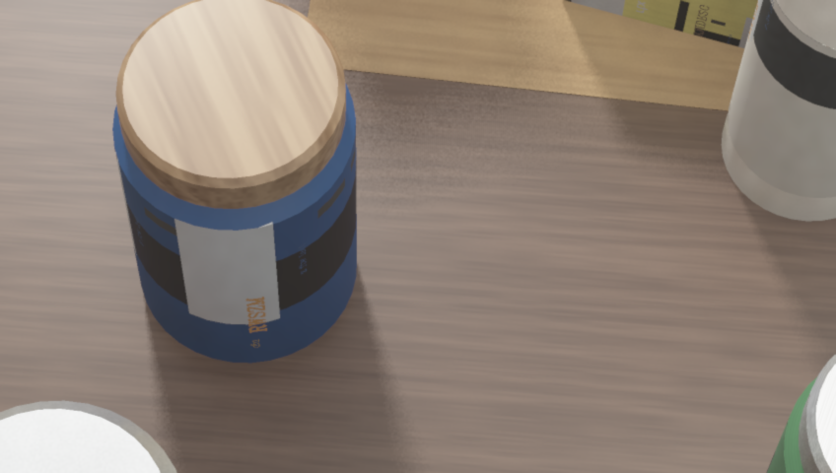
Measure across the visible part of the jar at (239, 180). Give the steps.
Actual size ≈ 6.5 cm
Opposite edges: (121, 182), (355, 179)
Size in pixels = √((355 - 121)² + (182 - 179)²) = 234 px
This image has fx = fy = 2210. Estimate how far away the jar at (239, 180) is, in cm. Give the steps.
Depth = focal length · actual size / size in pixels = 2210 · 6.5 / 234 = 61.4 cm
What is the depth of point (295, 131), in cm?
58.6
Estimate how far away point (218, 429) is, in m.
0.66
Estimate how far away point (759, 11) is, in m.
0.65
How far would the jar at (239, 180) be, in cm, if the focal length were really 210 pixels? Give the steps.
Depth = focal length · actual size / size in pixels = 210 · 6.5 / 234 = 5.8 cm
